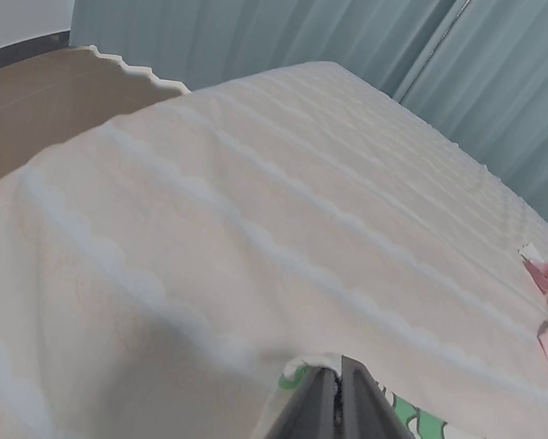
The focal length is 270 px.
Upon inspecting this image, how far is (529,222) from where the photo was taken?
0.53 metres

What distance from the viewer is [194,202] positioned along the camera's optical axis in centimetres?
18.9

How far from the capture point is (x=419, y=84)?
2.776ft

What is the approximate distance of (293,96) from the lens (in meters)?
0.42

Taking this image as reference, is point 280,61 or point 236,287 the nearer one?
point 236,287

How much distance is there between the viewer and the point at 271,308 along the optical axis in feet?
0.50

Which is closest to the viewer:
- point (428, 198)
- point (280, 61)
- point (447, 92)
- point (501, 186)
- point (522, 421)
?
point (522, 421)

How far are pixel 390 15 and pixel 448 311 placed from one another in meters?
1.00

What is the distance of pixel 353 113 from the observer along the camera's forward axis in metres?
0.47

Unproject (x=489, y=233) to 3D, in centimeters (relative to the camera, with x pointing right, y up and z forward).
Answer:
(34.0, -2.3, 34.3)

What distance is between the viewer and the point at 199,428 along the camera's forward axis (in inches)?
3.89

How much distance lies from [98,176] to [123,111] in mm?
979

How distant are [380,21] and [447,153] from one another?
571mm

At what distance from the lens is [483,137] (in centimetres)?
86.5

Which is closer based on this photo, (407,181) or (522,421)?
(522,421)

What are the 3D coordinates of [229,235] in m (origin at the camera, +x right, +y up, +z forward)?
(-0.029, -0.010, 0.179)

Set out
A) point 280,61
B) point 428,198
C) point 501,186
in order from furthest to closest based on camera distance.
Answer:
point 280,61
point 501,186
point 428,198

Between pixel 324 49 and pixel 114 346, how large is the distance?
1.08 metres

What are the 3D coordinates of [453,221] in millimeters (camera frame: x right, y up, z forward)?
(243, -3, 316)

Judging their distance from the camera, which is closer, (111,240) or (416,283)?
(111,240)

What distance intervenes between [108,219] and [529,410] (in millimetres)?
353

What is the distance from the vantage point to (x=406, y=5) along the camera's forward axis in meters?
0.70

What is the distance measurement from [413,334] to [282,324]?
0.324ft
